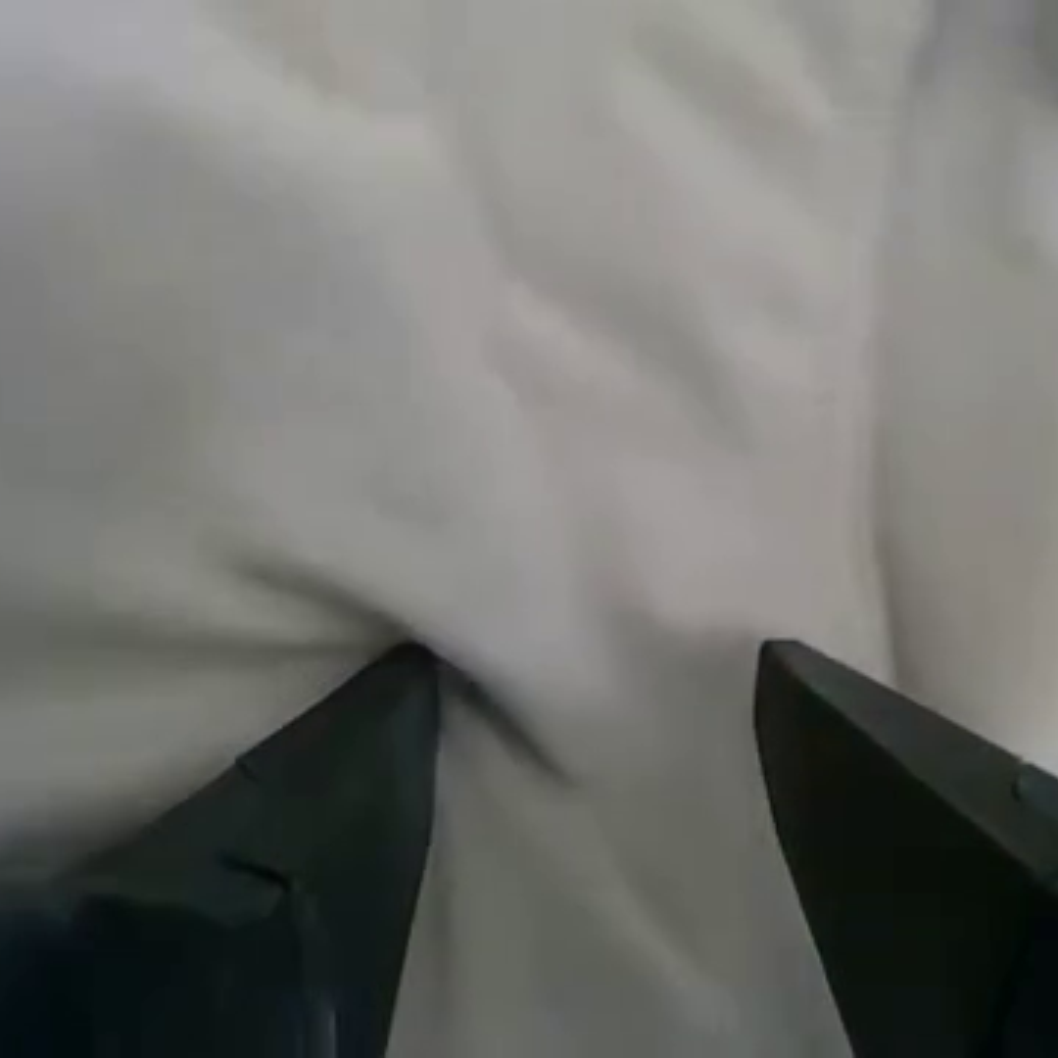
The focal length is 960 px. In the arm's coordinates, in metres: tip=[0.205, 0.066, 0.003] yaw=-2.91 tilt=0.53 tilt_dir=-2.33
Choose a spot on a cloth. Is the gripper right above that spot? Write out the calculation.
Cloth: pixel (589, 692)
Where the gripper would land: (584, 684)
Offset right in the image ≈ 0.001 m
Offset up in the image ≈ -0.001 m
Image right, in the arm's axes = (cos(yaw), sin(yaw)) = (cos(-2.91), sin(-2.91)) = (-0.973, -0.230)
Image up, in the arm's axes = (-sin(yaw), cos(yaw)) = (0.230, -0.973)
Move = offset right × image right + offset up × image up = 0.001 × (-0.973, -0.230) + (-0.001) × (0.230, -0.973) = (-0.001, 0.001) m
Goal = tip + move = (0.205, 0.066) + (-0.001, 0.001) = (0.204, 0.067) m
Distance to move = √((-0.001)² + 0.001²) = 0.001 m
Lined up (within 0.02 m)? 0.001 < 0.02, so yes
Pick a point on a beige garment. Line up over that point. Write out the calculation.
Beige garment: pixel (577, 624)
Where the gripper would land: (584, 684)
Offset right in the image ≈ 0.000 m
Offset up in the image ≈ 0.007 m
Image right, in the arm's axes = (cos(yaw), sin(yaw)) = (cos(-2.91), sin(-2.91)) = (-0.973, -0.230)
Image up, in the arm's axes = (-sin(yaw), cos(yaw)) = (0.230, -0.973)
Move = offset right × image right + offset up × image up = 0.000 × (-0.973, -0.230) + 0.007 × (0.230, -0.973) = (0.002, -0.007) m
Goal = tip + move = (0.205, 0.066) + (0.002, -0.007) = (0.207, 0.059) m
Distance to move = √(0.002² + (-0.007)²) = 0.007 m
Lined up to begin with (within 0.02 m)? 0.007 < 0.02, so yes
